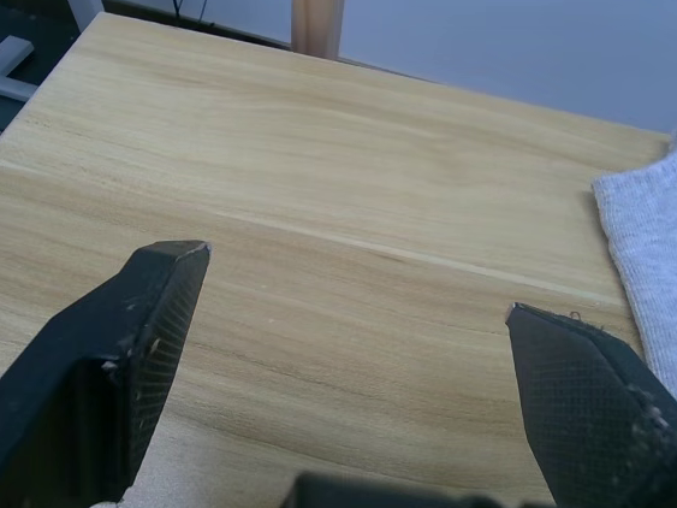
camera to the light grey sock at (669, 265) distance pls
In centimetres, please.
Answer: 17.6 cm or so.
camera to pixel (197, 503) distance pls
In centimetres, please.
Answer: 12.7 cm or so.
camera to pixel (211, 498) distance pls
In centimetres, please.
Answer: 12.8 cm or so.
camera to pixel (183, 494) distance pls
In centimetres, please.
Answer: 12.8 cm or so.
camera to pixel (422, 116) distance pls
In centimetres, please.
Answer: 22.6 cm or so.
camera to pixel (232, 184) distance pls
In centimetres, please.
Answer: 19.2 cm or so.
